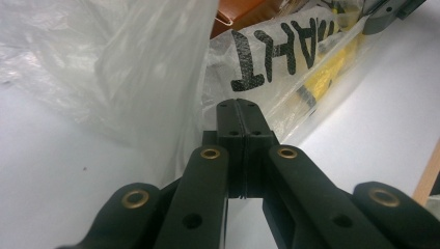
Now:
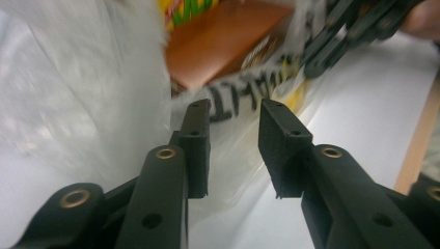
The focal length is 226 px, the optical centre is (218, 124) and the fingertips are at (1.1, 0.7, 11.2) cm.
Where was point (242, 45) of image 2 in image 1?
out of view
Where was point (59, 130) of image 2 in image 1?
[51, 59]
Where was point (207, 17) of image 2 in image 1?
out of view
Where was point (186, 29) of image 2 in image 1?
out of view
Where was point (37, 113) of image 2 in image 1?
[22, 34]
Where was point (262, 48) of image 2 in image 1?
out of view
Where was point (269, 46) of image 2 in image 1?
out of view
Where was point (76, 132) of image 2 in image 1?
[71, 63]
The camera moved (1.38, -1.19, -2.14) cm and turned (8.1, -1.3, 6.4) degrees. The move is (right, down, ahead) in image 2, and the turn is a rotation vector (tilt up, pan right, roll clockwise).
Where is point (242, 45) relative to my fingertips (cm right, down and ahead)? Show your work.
Same point in image 1: out of view, so can't triangulate
Depth by eye ≈ 16.3 cm
Right of the camera = (x - centre x) * depth / focal length = (242 - 218) * 16.3 / 226 = 1.7 cm
Down from the camera = (y - centre y) * depth / focal length = (45 - 124) * 16.3 / 226 = -5.7 cm
Offset = (right, down, depth) - fingertips = (1.7, -5.7, 16.3) - (1.1, 0.7, 11.2) = (0.6, -6.4, 5.1) cm
Between the fingers? no
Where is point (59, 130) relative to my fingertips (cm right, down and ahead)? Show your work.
Same point in image 1: (51, 59)
Lens distortion: small
Without the rotation = (51, 59) rotated by (-8.1, 1.3, -6.4) degrees = (58, 111)
Parallax in y = 111 - 130 = -19 px
Pixels from centre = 111 - 124 = -13 px
Depth = (focal length * move down - pixels from centre * move ahead) / parallax = (226 * (-1.19) - (-13) * (-2.14)) / (-19) = (-268.94 - 27.82) / (-19) = -296.76 / (-19) = 15.6 cm
Right of the camera = (x - centre x) * depth / focal length = (59 - 218) * 15.6 / 226 = -11.0 cm
Down from the camera = (y - centre y) * depth / focal length = (130 - 124) * 15.6 / 226 = 0.4 cm
Offset = (right, down, depth) - fingertips = (-11.0, 0.4, 15.6) - (1.1, 0.7, 11.2) = (-12.1, -0.3, 4.4) cm
Between the fingers? no
